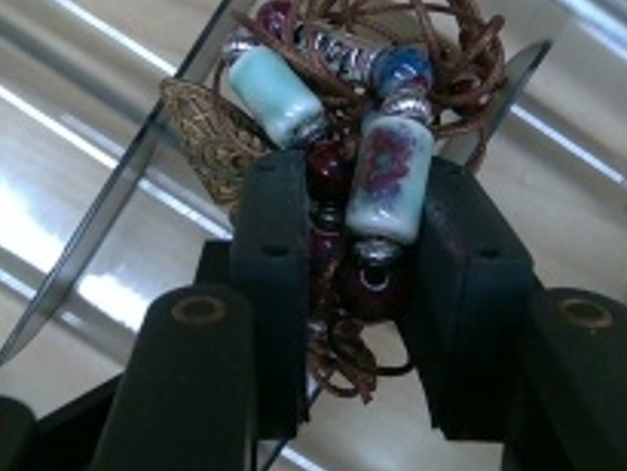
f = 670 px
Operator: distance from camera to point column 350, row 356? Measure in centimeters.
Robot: 10.1 centimeters
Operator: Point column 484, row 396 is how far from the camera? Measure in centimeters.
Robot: 8.1 centimeters
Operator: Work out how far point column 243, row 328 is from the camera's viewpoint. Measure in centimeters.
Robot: 7.0 centimeters
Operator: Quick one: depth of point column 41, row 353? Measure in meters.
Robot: 0.165 meters
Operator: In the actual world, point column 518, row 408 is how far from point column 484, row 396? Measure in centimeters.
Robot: 0.5 centimeters
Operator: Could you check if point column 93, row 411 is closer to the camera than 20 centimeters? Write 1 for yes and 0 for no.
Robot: 1
